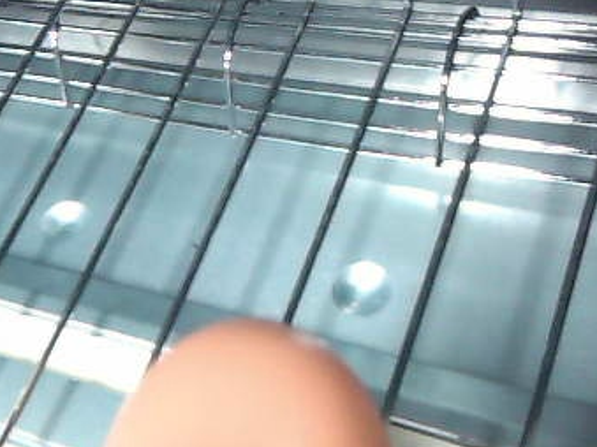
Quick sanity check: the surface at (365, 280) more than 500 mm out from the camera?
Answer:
No.
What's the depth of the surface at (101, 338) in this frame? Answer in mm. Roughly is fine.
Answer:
202 mm.
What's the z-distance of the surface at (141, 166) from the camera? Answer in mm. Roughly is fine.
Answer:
226 mm.
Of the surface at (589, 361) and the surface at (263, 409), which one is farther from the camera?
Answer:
The surface at (589, 361).
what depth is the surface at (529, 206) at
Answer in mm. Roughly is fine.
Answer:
231 mm.
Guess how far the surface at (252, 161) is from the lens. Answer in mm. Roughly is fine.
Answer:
261 mm.
